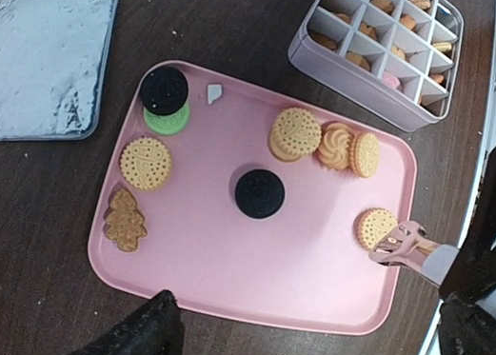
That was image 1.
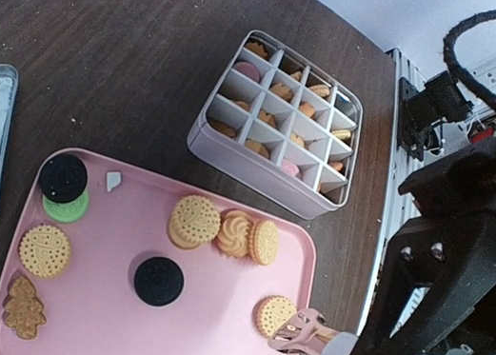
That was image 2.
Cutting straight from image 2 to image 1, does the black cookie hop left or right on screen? Right
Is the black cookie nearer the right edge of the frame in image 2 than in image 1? No
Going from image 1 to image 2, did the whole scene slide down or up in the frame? Down
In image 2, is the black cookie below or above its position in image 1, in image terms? Below
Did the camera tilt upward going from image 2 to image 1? No
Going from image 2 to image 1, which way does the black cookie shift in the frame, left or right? Right
